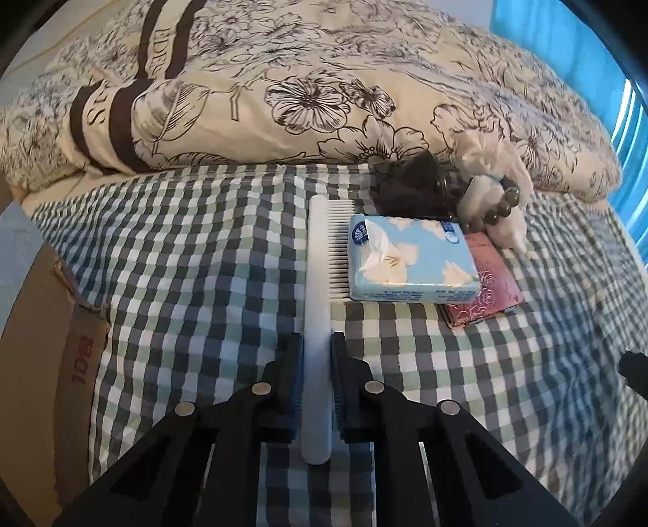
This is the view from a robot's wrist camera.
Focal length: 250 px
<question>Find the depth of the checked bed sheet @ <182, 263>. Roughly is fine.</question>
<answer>About 15cm</answer>
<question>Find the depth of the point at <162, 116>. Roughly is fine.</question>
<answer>About 16cm</answer>
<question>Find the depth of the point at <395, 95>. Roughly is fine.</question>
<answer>About 18cm</answer>
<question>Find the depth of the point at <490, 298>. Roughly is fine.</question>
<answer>About 13cm</answer>
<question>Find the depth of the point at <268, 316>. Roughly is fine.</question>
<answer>About 13cm</answer>
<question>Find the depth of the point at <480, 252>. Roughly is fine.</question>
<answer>About 15cm</answer>
